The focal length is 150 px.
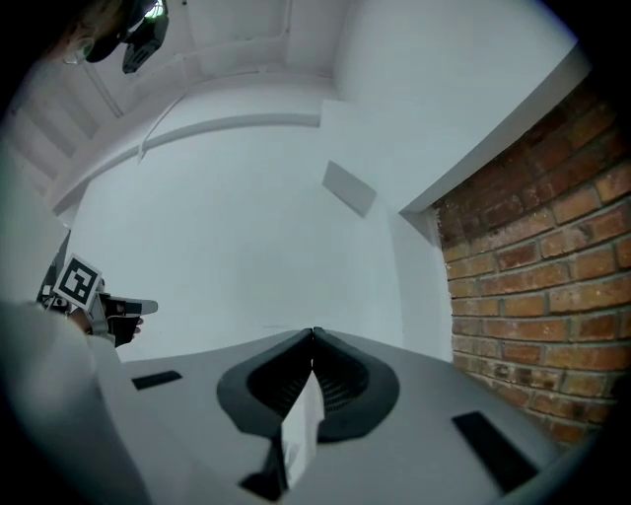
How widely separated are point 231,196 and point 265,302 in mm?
450

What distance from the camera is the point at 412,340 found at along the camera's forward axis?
352mm

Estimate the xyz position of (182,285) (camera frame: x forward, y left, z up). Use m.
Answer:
(0.442, 0.494, -0.111)

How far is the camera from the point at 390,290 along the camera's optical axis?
41.8 centimetres

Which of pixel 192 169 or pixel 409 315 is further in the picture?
pixel 192 169

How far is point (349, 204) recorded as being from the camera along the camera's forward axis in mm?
594

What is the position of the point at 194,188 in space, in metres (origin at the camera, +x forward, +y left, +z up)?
(0.538, 0.552, 0.306)

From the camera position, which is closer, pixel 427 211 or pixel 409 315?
pixel 409 315

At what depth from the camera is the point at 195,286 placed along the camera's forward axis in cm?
45.0

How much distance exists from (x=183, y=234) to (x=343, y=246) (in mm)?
647

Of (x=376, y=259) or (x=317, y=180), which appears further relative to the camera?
(x=317, y=180)

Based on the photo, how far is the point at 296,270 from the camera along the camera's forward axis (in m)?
0.514

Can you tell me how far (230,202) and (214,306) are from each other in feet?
1.329

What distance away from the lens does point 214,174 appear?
1.865 ft

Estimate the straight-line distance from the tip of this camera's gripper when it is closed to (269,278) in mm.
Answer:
419

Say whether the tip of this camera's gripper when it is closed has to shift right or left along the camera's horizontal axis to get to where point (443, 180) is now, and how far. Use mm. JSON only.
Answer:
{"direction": "right", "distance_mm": 325}

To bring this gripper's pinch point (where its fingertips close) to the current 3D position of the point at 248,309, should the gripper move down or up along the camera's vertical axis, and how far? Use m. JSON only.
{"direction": "down", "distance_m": 0.127}

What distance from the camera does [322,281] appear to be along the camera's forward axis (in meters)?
0.517

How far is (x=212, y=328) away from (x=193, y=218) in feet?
1.448

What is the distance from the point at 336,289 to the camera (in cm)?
51.5

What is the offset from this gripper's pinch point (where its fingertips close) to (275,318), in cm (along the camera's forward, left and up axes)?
(36.0, 12.6, -15.5)

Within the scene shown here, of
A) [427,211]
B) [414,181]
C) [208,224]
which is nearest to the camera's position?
[414,181]

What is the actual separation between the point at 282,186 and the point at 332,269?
15.83 inches

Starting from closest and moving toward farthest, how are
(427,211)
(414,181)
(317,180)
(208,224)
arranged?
(414,181), (427,211), (208,224), (317,180)

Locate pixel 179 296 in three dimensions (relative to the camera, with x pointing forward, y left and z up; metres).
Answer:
(0.431, 0.504, -0.152)

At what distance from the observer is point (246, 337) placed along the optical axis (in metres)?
0.437

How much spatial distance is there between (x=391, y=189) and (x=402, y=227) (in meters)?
0.133
